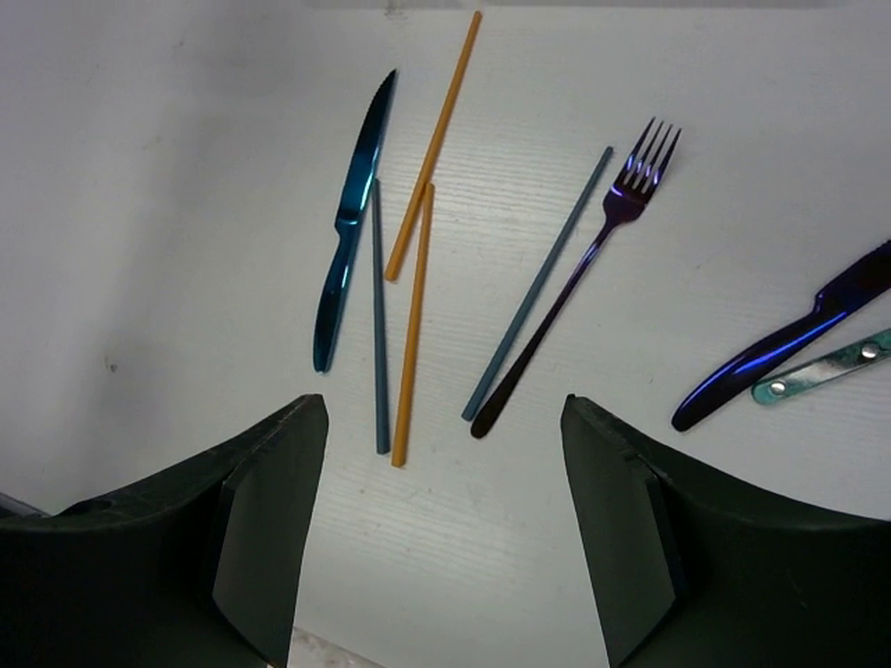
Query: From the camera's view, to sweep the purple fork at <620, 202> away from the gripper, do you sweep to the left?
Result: No.
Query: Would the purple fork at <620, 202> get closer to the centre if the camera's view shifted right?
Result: Yes.
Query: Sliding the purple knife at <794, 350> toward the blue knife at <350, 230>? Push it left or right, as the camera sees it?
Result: Left.
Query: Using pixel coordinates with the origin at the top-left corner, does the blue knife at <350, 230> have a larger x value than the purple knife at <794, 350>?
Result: No.
